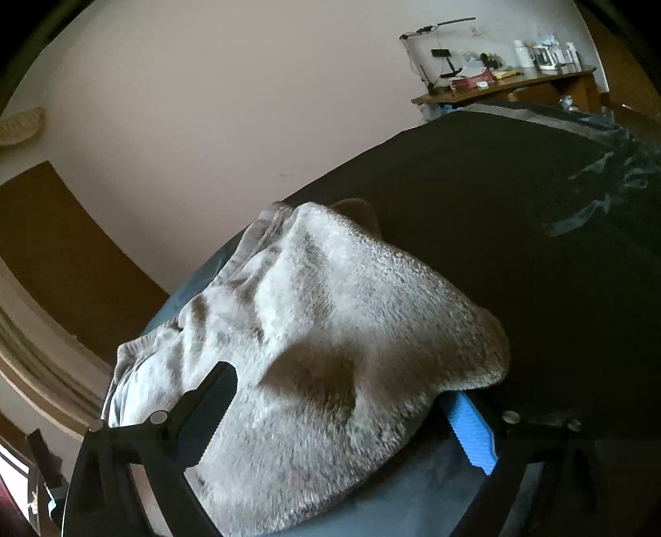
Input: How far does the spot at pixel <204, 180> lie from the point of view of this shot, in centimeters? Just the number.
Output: 133.1
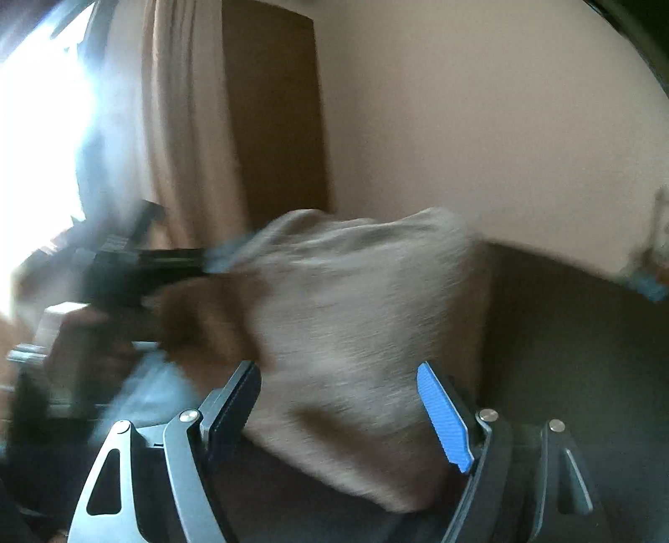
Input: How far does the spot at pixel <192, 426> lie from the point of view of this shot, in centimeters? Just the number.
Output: 6.2
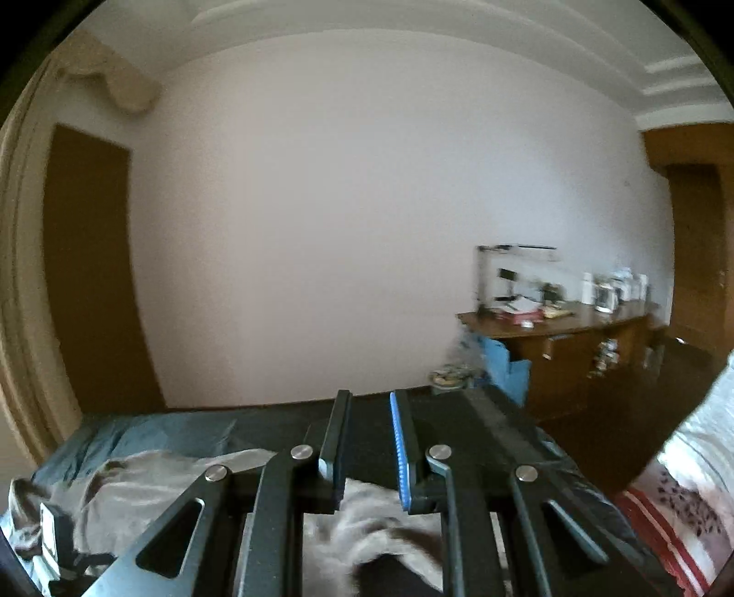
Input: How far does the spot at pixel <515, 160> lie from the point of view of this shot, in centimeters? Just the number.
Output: 174.2
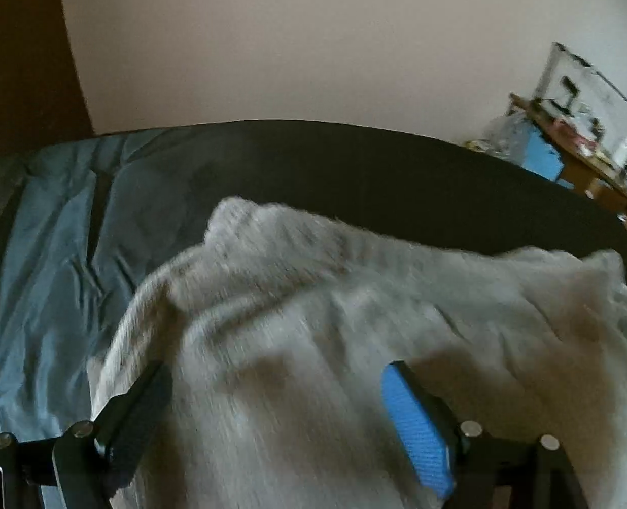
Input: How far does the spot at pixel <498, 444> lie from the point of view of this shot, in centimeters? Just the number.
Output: 6.1
